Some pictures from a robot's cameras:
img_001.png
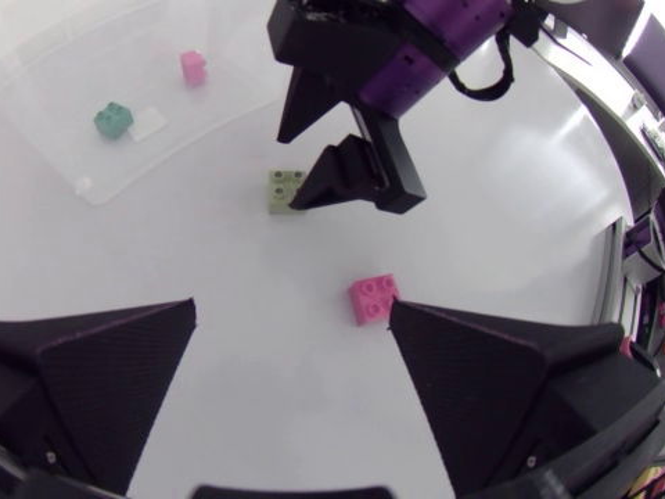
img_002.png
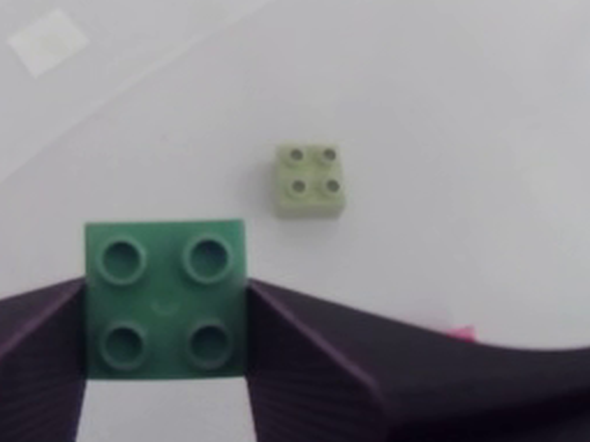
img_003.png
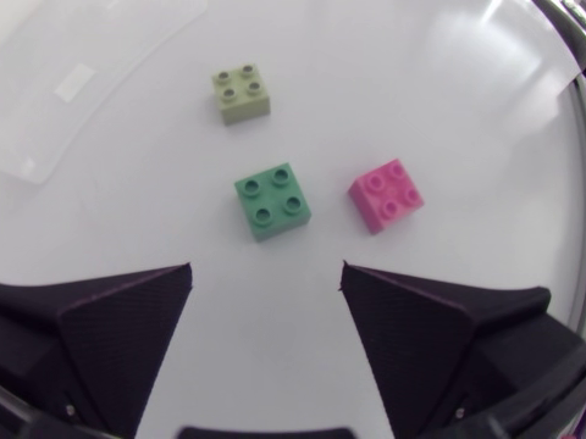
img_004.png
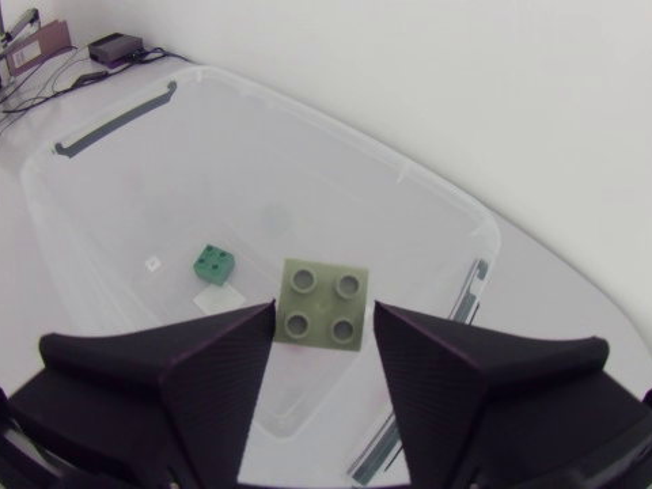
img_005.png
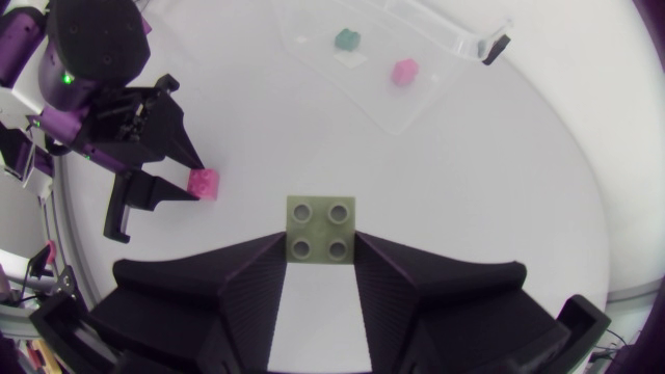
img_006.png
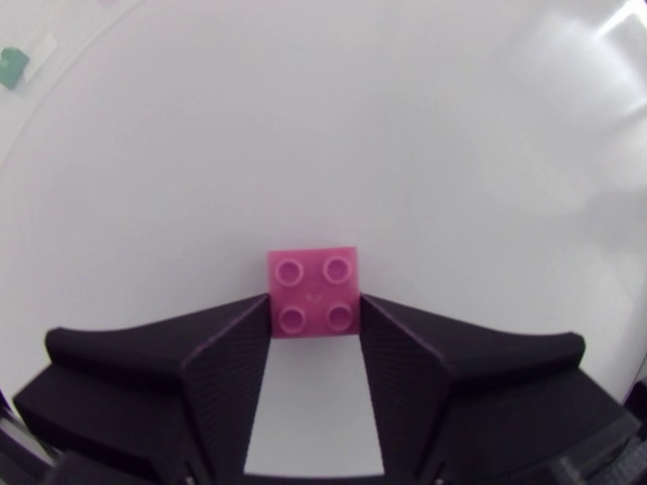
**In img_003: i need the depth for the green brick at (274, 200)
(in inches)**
Around 5.5 in

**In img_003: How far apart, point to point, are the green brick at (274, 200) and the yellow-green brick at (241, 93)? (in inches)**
Around 2.8 in

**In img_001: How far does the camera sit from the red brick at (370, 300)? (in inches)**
Around 8.8 in

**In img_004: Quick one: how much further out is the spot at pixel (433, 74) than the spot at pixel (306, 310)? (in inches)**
Around 9.2 in

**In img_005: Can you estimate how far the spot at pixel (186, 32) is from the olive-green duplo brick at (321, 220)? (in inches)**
Around 20.0 in

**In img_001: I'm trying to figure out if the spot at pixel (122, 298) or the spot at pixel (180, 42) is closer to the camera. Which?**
The spot at pixel (122, 298)

